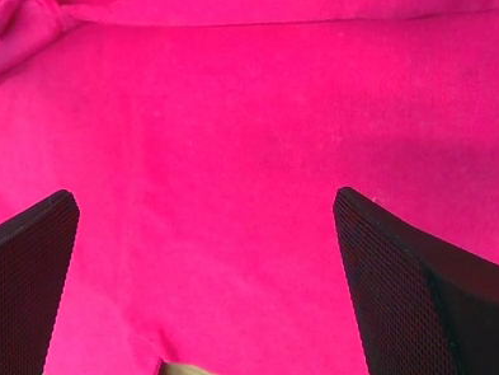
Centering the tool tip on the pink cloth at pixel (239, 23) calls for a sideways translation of 15 mm to the right.
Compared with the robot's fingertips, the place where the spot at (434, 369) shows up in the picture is lower.
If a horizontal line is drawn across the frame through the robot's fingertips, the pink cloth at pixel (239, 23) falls above it.
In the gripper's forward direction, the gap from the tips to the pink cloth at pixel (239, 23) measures 123 mm.
